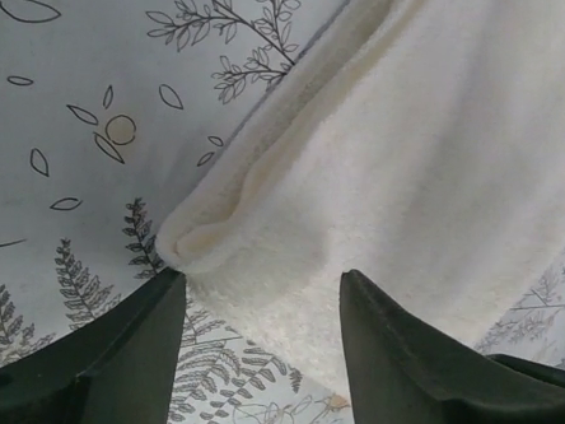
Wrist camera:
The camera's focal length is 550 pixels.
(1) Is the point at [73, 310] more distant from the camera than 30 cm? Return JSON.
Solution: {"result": false}
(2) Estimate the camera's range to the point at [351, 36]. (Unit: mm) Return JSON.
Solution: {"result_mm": 150}
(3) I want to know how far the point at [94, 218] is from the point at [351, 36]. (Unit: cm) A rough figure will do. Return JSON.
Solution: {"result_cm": 8}
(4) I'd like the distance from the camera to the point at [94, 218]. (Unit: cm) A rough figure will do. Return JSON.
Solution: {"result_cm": 13}
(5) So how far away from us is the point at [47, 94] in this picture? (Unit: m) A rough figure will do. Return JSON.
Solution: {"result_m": 0.11}
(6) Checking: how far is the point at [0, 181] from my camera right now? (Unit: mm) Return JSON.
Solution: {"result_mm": 115}
